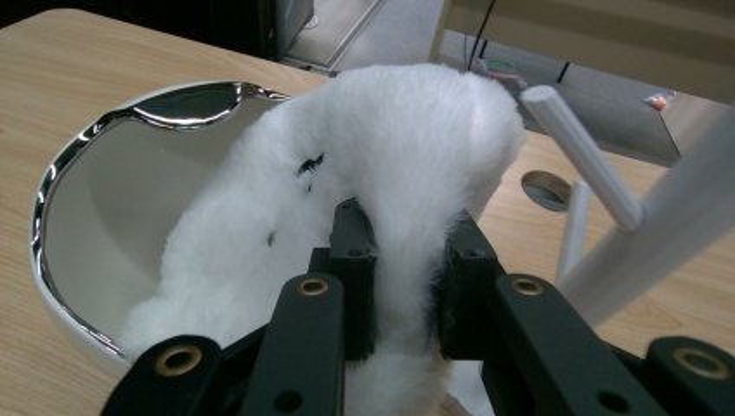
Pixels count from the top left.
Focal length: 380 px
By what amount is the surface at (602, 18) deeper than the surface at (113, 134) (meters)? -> 1.010m
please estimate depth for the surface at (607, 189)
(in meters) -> 0.099m
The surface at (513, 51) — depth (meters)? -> 2.035m
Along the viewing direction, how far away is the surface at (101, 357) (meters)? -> 0.117m
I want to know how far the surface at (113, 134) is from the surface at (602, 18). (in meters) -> 1.425m
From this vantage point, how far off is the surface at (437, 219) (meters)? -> 0.088m
